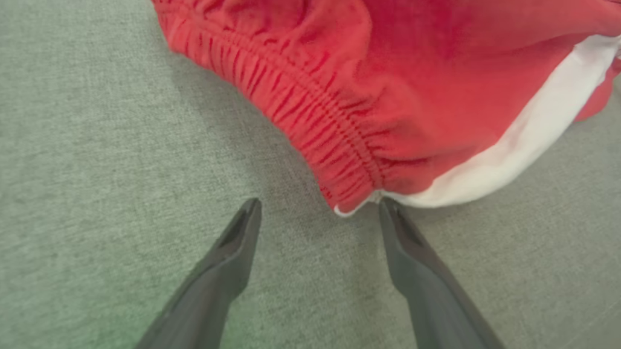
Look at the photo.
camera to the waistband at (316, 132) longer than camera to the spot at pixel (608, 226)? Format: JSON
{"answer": false}
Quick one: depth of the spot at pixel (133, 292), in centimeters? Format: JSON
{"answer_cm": 9}
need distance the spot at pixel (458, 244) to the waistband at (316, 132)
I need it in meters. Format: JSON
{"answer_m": 0.08}
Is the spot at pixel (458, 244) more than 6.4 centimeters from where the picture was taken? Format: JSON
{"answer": true}
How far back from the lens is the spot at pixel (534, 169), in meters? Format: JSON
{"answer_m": 0.16}
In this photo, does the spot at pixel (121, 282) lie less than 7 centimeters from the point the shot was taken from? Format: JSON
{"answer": false}
